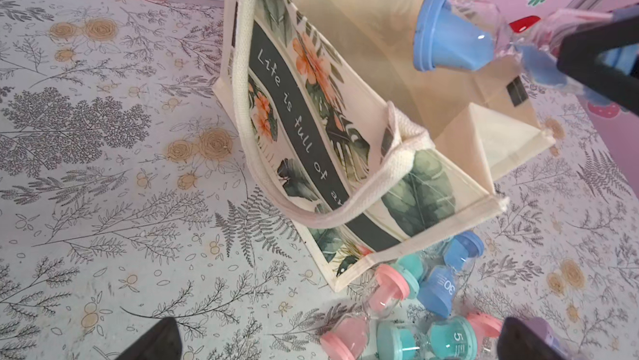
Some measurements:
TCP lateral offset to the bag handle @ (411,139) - 0.037 meters to the right
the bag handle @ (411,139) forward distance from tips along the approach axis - 0.099 meters
